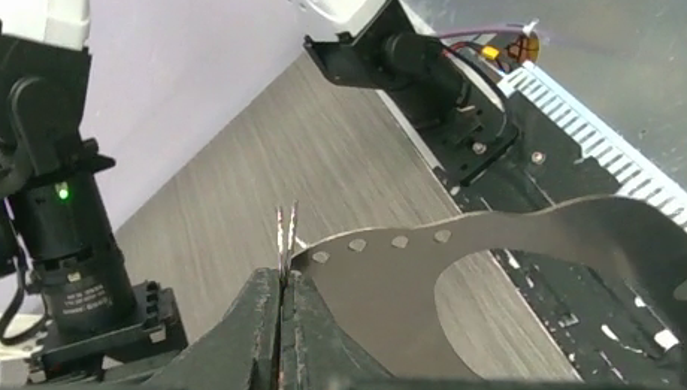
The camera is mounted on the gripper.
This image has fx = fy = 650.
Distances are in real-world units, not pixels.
Point (638,184) from point (236,356), distance? Tell me briefly.
Answer:
distance from point (638,184) to point (236,356) is roughly 17.6 inches
Need depth of point (281,277) from the camera. Tell me briefly.
Answer:
Point (281,277) appears at a camera distance of 5.5 inches.
what depth is point (303,211) at
Tell me briefly.
Answer:
The camera depth at point (303,211) is 27.2 inches.
What's the spatial distance between point (535,21) and point (100,99)? Answer in a sentence.
Answer:
In the real scene, point (535,21) and point (100,99) are separated by 21.5 inches, point to point.
From the camera's point of view, which is nearer: point (236,356) or point (100,99)? Tell me briefly.
Answer:
Depth-wise, of point (236,356) and point (100,99), the nearer is point (236,356).
